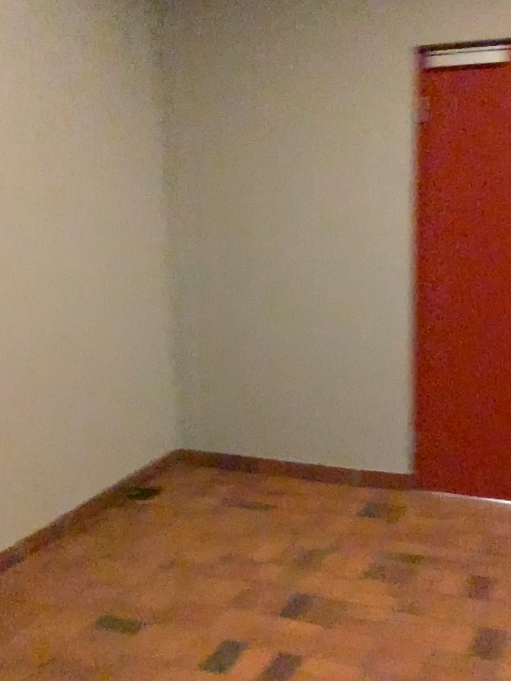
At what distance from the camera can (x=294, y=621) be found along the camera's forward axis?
3088 millimetres

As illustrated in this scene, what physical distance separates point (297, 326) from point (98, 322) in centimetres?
105

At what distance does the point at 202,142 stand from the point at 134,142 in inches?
14.5

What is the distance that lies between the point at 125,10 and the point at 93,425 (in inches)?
80.4

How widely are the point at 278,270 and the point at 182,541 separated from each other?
1.50 meters

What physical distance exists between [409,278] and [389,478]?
3.48 feet

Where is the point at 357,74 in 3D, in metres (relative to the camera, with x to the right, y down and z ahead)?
(0.49, -1.28, 4.11)

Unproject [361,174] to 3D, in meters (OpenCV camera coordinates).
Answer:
(0.52, -0.81, 4.19)

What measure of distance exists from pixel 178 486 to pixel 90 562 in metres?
0.90

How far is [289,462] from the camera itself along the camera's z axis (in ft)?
15.3

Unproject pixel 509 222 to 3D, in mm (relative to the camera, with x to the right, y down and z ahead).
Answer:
(1189, -552, 3971)

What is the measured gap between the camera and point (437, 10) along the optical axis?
12.8ft

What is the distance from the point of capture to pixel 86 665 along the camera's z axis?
9.28ft

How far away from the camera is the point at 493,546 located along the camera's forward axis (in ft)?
12.1

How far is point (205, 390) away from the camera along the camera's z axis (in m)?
4.75

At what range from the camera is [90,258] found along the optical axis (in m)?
4.01

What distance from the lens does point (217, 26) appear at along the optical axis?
433 centimetres

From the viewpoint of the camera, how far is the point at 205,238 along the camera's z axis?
4.59 metres
